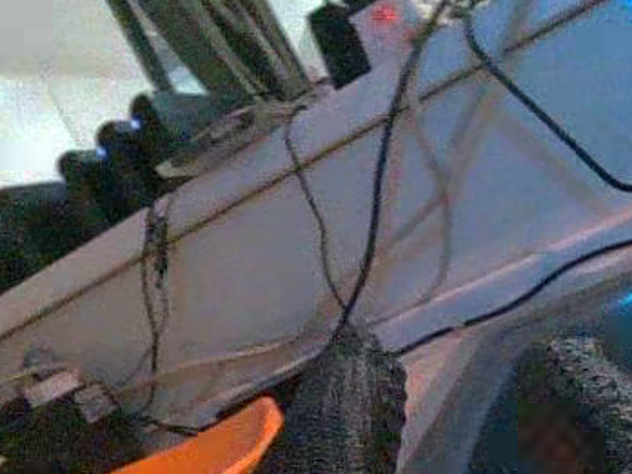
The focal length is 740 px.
Please tell me the depth of point 46,189 as seen from the camera. Answer in metres.
roughly 0.945 m
How far is point 46,189 from point 255,158, in metres?
roughly 0.380 m
Is point 614,269 out past 0.37 m from the camera?
yes
Distance from point 160,282 to point 614,269, in metres?
roughly 0.432 m
